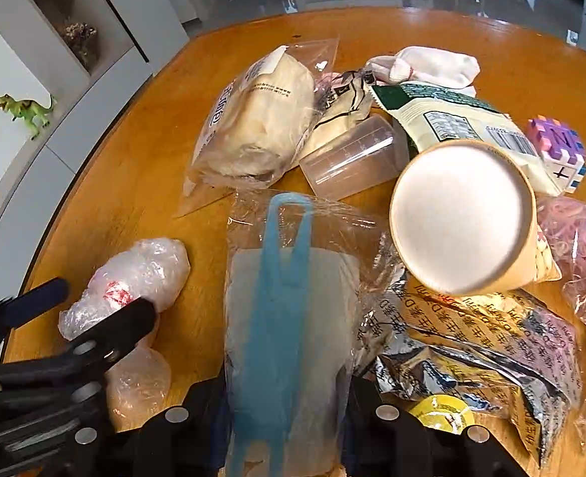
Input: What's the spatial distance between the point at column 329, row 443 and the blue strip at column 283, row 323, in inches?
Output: 1.7 inches.
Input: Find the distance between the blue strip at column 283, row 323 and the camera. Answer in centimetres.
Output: 9.1 centimetres.
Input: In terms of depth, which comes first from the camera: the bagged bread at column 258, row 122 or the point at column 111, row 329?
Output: The point at column 111, row 329.
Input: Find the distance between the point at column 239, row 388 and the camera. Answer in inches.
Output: 3.4 inches.
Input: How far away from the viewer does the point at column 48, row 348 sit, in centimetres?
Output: 19.0 centimetres.
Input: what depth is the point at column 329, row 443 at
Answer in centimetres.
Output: 8.2 centimetres.
